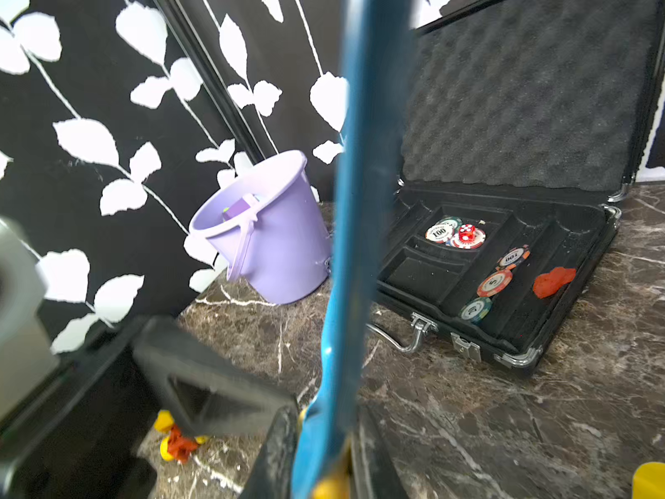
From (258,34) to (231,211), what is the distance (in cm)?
33.3

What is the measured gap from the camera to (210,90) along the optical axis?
0.694 m

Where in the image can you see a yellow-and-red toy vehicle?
[177, 440]

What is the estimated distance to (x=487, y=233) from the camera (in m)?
0.389

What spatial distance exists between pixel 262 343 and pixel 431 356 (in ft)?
0.837

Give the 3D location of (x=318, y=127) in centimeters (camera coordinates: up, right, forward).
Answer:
(25.1, -3.4, 62.2)

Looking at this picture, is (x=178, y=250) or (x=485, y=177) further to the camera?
(x=178, y=250)

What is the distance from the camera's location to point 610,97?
28.3cm

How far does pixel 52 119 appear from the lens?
0.493 m

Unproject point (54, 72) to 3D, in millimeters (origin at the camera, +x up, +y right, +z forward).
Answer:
(301, -509, 492)

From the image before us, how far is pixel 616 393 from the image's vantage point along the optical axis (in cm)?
22.7

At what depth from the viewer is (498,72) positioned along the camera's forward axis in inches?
13.46

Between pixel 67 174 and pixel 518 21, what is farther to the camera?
pixel 67 174

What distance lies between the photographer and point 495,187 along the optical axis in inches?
15.82

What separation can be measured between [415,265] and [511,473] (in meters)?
0.237

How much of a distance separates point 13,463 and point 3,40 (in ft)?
2.279

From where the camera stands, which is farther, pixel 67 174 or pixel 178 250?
pixel 178 250

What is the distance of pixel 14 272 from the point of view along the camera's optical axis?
0.074 meters
